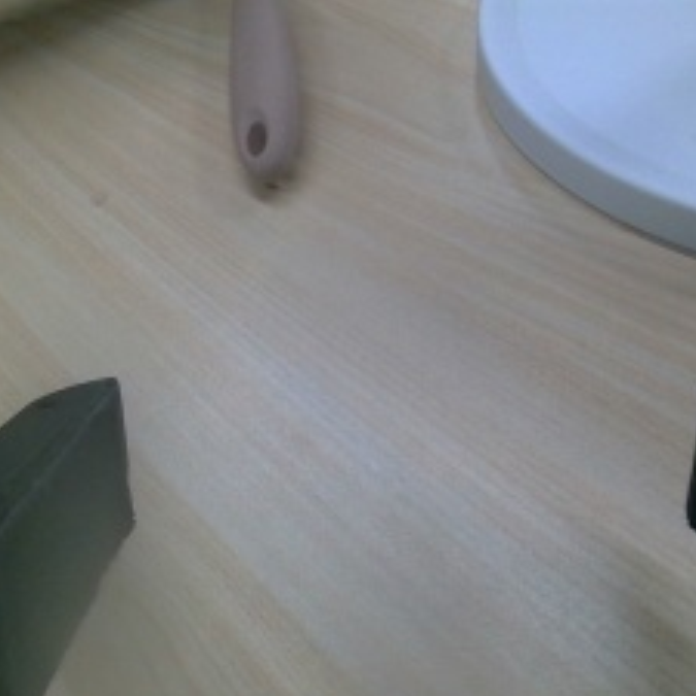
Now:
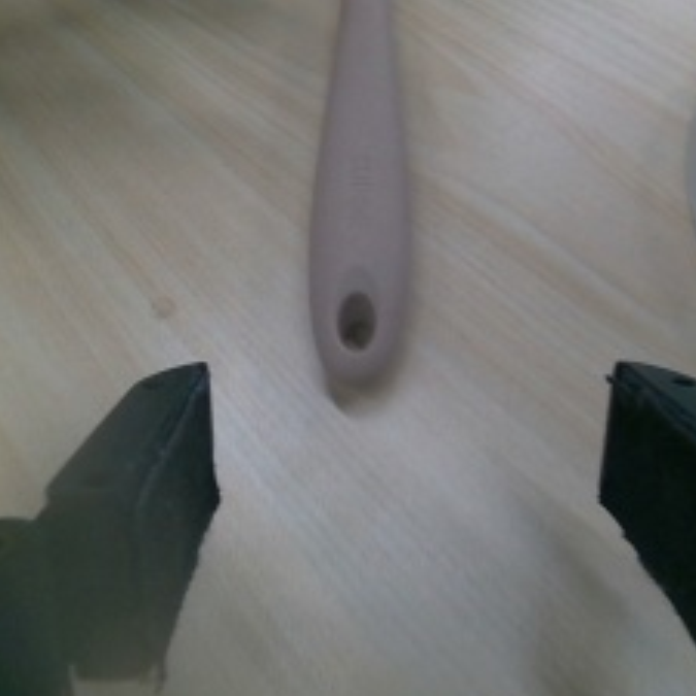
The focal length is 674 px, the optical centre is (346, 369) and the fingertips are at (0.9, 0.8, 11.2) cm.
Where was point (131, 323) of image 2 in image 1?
[77, 211]
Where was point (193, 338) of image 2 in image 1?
[120, 213]
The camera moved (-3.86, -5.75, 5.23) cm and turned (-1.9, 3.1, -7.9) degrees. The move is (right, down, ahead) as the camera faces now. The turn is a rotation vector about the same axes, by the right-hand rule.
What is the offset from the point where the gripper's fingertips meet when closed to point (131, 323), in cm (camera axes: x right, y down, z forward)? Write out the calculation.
In image 1: (77, 211)
Lens distortion: small
With the camera's turn undone = (77, 211) rotated by (1.9, -3.1, 7.9) degrees = (58, 144)
Parallax in y = 144 - 323 = -179 px
Pixels from centre = 144 - 369 = -225 px
Depth = (focal length * move down - pixels from centre * move ahead) / parallax = (674 * (-5.75) - (-225) * 5.23) / (-179) = (-3875.5 - (-1176.75)) / (-179) = -2698.75 / (-179) = 15.1 cm
Right of the camera = (x - centre x) * depth / focal length = (131 - 346) * 15.1 / 674 = -4.8 cm
Down from the camera = (y - centre y) * depth / focal length = (323 - 369) * 15.1 / 674 = -1.0 cm
Offset = (right, down, depth) - fingertips = (-4.8, -1.0, 15.1) - (0.9, 0.8, 11.2) = (-5.7, -1.8, 3.9) cm
Between the fingers? no
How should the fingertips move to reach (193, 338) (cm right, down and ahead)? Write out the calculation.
In image 1: (120, 213)
Lens distortion: small
With the camera's turn undone = (120, 213) rotated by (1.9, -3.1, 7.9) degrees = (103, 153)
Parallax in y = 153 - 338 = -185 px
Pixels from centre = 153 - 369 = -216 px
Depth = (focal length * move down - pixels from centre * move ahead) / parallax = (674 * (-5.75) - (-216) * 5.23) / (-185) = (-3875.5 - (-1129.68)) / (-185) = -2745.82 / (-185) = 14.8 cm
Right of the camera = (x - centre x) * depth / focal length = (193 - 346) * 14.8 / 674 = -3.4 cm
Down from the camera = (y - centre y) * depth / focal length = (338 - 369) * 14.8 / 674 = -0.7 cm
Offset = (right, down, depth) - fingertips = (-3.4, -0.7, 14.8) - (0.9, 0.8, 11.2) = (-4.3, -1.5, 3.6) cm
Between the fingers? no
